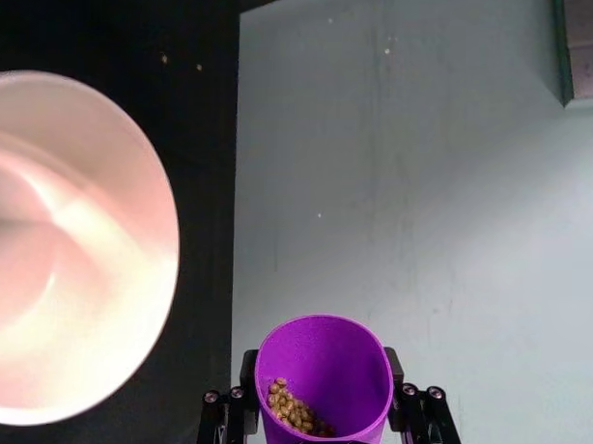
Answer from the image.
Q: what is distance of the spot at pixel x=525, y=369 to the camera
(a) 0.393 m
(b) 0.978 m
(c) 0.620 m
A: c
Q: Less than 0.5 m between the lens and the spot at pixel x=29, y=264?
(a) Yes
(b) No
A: a
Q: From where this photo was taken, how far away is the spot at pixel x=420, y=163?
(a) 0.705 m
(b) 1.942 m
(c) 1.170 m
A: a
